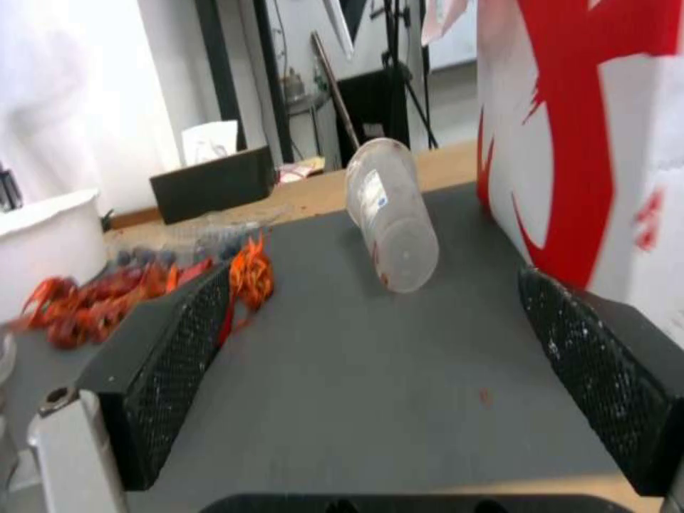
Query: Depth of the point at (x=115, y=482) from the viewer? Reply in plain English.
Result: 2.5 inches from the camera.
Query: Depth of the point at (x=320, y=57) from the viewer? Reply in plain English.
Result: 97.1 inches from the camera.
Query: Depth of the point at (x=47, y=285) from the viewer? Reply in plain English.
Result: 17.2 inches from the camera.
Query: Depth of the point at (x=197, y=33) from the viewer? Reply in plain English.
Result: 35.1 inches from the camera.
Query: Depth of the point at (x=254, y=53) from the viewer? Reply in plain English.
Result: 46.6 inches from the camera.
